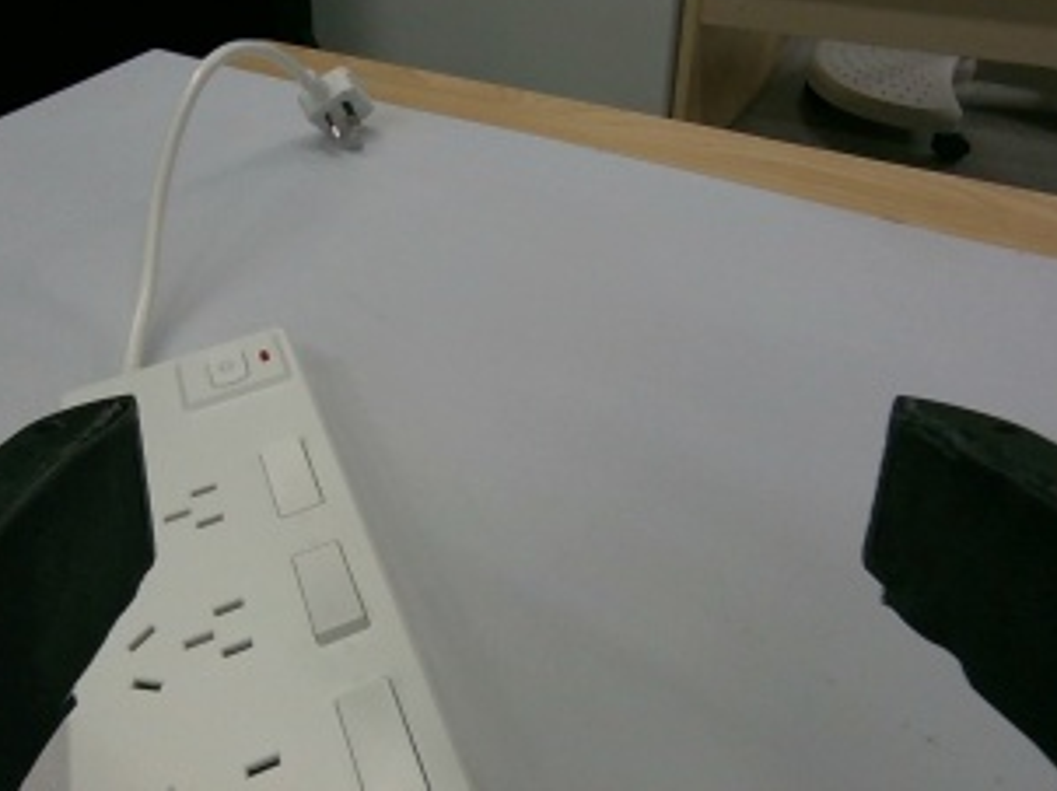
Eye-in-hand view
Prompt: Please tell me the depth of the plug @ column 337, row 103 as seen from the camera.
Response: Approximately 17.0 in.

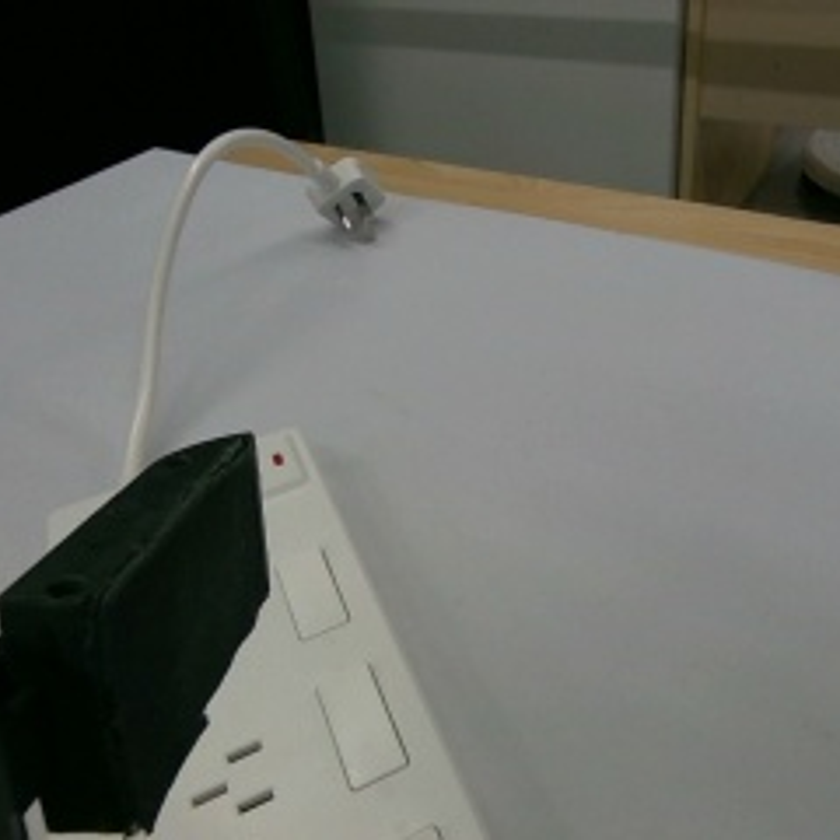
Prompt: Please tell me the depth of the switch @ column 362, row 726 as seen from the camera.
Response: Approximately 6.9 in.

